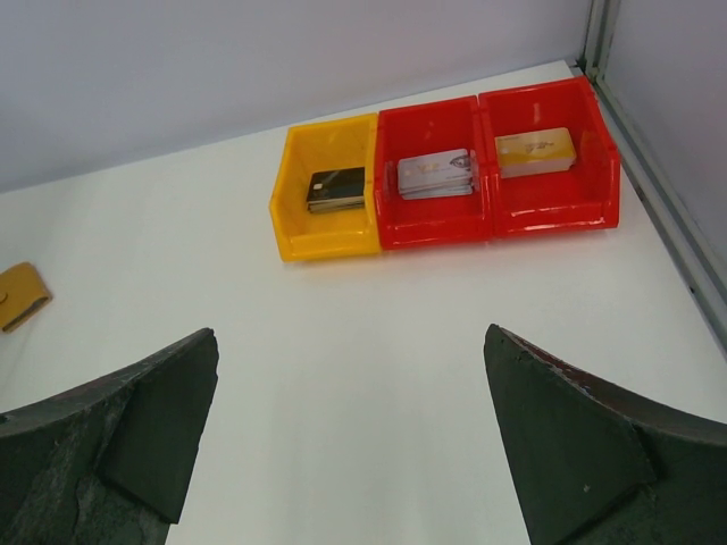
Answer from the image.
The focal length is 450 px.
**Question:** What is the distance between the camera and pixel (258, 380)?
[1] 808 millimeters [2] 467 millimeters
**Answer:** 2

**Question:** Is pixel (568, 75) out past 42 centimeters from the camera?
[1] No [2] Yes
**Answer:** 2

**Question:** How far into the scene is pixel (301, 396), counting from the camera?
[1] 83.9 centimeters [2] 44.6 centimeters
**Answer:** 2

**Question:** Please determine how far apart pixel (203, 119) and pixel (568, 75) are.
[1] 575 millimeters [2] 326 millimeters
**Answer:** 1

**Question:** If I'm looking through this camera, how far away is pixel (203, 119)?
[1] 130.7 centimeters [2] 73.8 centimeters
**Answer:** 2

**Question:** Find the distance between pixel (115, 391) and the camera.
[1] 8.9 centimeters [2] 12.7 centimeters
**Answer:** 1

